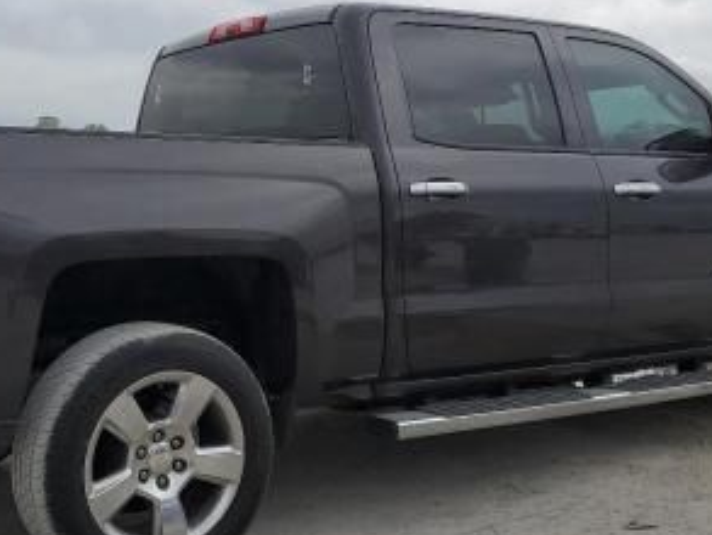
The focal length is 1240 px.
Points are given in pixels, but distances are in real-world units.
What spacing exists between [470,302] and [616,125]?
1.22 metres

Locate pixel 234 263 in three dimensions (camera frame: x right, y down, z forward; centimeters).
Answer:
(-40, -1, 408)

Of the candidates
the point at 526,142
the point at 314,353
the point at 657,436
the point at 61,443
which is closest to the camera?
the point at 61,443

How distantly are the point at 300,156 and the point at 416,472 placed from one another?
1639 millimetres

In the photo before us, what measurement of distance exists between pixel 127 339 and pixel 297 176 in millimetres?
830

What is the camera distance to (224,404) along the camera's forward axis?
3688mm

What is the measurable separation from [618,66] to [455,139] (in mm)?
1166

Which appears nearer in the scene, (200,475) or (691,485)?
(200,475)

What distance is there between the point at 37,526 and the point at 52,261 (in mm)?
735

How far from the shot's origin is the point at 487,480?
16.1 feet

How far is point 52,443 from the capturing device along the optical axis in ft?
10.9

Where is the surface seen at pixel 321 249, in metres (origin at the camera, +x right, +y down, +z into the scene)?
(-0.11, -0.06, 4.02)

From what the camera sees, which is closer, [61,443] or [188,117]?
[61,443]

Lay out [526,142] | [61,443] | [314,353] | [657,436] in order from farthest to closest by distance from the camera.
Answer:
1. [657,436]
2. [526,142]
3. [314,353]
4. [61,443]

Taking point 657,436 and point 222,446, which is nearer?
point 222,446

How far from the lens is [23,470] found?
3.39 m

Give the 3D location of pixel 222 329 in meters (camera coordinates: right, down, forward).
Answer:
(-0.46, 0.21, 4.25)

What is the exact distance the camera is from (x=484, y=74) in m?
4.80

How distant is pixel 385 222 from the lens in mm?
4183

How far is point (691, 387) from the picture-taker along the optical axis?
16.7 ft

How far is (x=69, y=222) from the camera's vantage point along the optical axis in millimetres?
3457

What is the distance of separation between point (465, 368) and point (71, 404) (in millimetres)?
1614

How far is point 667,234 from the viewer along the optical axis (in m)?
5.14
